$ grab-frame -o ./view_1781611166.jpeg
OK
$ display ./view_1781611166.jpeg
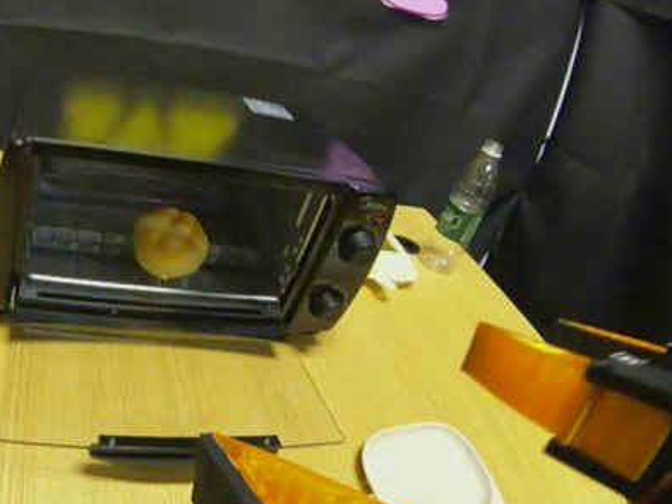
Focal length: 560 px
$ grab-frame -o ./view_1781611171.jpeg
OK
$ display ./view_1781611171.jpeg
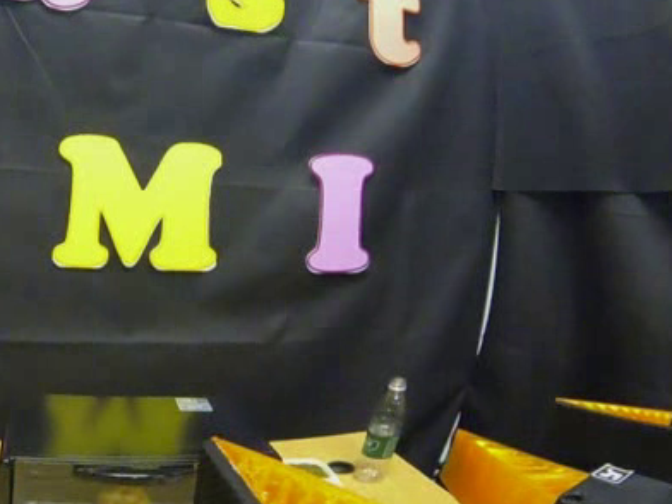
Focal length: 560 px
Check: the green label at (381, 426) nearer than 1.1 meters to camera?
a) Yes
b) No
a) Yes
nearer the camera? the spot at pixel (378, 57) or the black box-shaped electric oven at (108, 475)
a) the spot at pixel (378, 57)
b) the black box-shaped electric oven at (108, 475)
b) the black box-shaped electric oven at (108, 475)
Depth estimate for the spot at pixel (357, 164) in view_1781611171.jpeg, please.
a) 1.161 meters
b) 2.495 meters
a) 1.161 meters
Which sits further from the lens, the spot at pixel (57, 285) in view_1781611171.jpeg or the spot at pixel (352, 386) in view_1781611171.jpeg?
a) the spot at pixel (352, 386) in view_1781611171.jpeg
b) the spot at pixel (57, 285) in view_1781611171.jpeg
a) the spot at pixel (352, 386) in view_1781611171.jpeg
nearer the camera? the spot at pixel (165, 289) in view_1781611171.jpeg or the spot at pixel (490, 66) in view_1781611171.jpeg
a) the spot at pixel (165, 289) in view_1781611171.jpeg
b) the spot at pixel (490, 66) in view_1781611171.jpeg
a) the spot at pixel (165, 289) in view_1781611171.jpeg
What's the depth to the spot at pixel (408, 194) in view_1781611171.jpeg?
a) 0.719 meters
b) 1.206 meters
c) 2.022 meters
b) 1.206 meters
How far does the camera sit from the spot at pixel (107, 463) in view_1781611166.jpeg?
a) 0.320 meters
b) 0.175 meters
a) 0.320 meters
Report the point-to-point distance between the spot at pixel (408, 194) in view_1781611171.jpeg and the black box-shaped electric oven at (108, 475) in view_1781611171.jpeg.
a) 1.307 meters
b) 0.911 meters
b) 0.911 meters
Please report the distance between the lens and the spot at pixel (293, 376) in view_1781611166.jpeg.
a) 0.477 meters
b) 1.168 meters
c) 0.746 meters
a) 0.477 meters
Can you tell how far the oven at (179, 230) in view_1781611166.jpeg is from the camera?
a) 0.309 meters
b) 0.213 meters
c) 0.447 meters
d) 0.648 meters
c) 0.447 meters
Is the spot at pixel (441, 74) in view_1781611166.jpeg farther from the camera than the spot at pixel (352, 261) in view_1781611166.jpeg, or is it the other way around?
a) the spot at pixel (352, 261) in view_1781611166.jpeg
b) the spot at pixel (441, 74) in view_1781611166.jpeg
b) the spot at pixel (441, 74) in view_1781611166.jpeg
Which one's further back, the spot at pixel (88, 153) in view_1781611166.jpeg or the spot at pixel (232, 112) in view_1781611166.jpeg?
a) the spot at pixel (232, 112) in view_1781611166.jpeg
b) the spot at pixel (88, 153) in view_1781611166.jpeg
a) the spot at pixel (232, 112) in view_1781611166.jpeg
